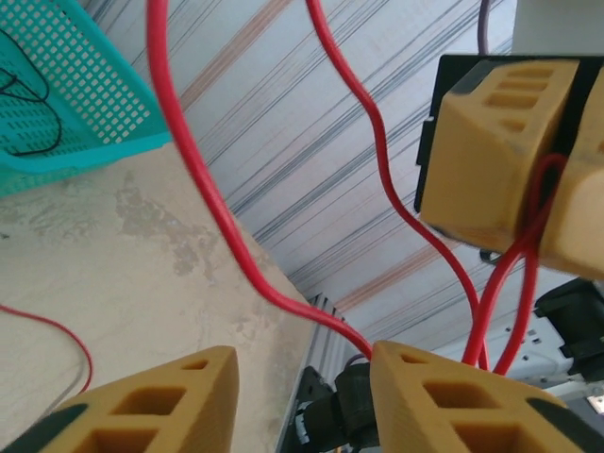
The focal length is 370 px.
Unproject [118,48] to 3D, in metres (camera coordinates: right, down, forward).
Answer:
(-0.346, -0.338, 0.700)

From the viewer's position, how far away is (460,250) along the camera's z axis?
701mm

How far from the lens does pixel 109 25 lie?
2.261ft

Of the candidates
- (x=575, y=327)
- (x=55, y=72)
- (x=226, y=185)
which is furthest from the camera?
(x=226, y=185)

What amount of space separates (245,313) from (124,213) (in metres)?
0.224

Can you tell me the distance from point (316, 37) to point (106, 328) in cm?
54.8

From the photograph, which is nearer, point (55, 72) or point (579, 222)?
point (579, 222)

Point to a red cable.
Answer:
(326,322)

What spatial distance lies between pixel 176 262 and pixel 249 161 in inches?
11.55

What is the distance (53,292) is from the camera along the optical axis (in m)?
0.348

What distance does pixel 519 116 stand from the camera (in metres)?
0.077

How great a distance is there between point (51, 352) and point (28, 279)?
0.237ft

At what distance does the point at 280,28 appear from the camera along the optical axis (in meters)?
0.634

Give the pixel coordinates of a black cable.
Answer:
[21, 90]

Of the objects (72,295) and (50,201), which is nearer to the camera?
(72,295)

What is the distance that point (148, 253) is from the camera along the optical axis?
0.472 m

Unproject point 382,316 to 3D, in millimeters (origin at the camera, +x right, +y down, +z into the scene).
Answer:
(180, 197, 784)

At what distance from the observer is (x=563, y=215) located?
2.39 inches

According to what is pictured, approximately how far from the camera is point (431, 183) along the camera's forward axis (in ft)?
0.305
